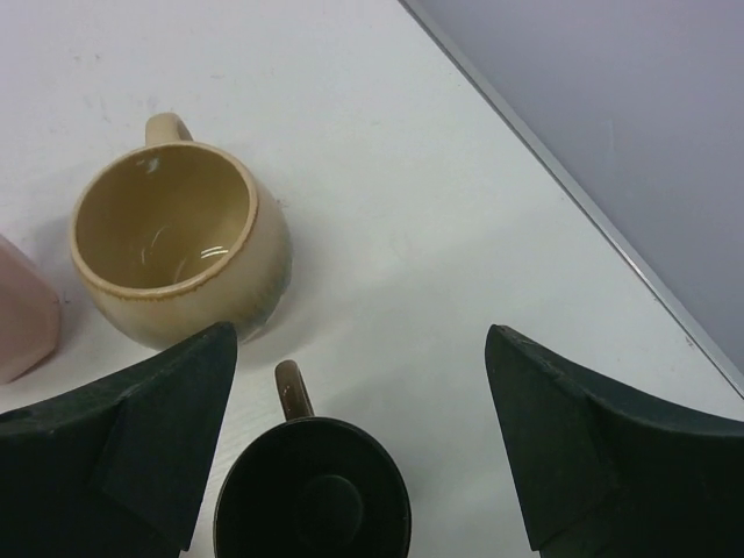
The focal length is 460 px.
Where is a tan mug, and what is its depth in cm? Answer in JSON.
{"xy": [181, 247], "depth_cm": 27.2}
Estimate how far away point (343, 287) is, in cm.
27.9
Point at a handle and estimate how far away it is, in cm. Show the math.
Position in the image: (164, 128)
Opposite edges: (146, 131), (184, 125)
Span in pixels = √((184 - 146)² + (131 - 125)²) = 38 px
Actual span ≈ 1.9 cm
Depth = focal length · actual span / span in pixels = 460 · 1.9 / 38 = 23.0 cm
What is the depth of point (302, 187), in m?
0.312
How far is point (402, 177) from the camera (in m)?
0.317
